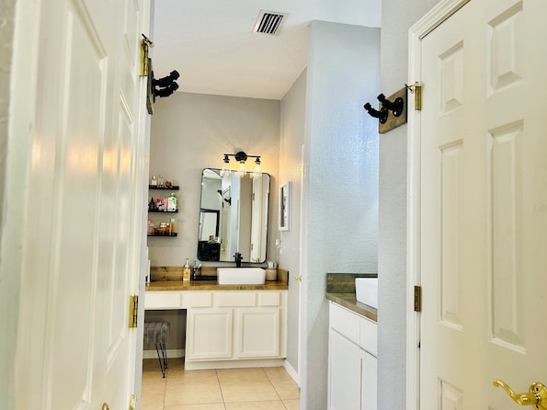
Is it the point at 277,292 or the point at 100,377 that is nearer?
the point at 100,377

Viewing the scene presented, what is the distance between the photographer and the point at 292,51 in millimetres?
3563

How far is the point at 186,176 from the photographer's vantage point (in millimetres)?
4657

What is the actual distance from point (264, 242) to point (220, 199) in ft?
2.26

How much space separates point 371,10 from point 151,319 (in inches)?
139

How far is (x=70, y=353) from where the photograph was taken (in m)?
0.52

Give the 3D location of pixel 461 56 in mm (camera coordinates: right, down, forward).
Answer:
(623, -493, 1410)

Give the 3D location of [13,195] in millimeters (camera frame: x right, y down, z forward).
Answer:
(-190, -7, 309)

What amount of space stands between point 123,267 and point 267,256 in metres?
3.78

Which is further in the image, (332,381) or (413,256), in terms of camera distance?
(332,381)

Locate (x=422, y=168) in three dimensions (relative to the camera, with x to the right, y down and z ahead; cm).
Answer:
(56, -14, 160)

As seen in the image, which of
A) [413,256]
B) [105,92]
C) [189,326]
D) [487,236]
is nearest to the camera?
[105,92]

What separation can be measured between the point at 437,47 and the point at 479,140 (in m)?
0.45

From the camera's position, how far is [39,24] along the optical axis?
34 centimetres

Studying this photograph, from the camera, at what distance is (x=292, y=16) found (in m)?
2.99

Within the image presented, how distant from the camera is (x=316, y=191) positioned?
2999 mm

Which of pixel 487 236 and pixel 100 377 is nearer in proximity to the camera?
pixel 100 377

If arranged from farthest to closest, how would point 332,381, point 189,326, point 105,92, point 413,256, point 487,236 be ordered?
point 189,326 > point 332,381 > point 413,256 > point 487,236 > point 105,92

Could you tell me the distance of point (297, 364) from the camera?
3.81 meters

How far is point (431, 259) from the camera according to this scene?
59.8 inches

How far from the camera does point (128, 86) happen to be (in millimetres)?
979

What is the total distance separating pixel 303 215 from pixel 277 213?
1.53m

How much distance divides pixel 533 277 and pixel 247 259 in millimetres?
3798
